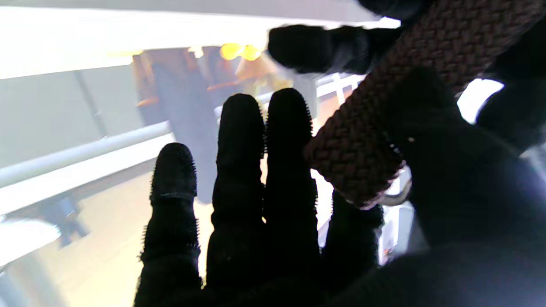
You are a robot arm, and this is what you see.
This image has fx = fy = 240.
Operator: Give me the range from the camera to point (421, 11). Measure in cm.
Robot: 10.7 centimetres
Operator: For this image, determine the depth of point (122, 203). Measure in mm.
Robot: 324 millimetres
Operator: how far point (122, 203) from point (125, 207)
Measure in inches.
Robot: 0.3 inches
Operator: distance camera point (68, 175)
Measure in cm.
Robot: 28.3 centimetres
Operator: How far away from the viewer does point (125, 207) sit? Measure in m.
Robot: 0.326 metres
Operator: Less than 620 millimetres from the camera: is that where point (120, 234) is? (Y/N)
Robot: Y
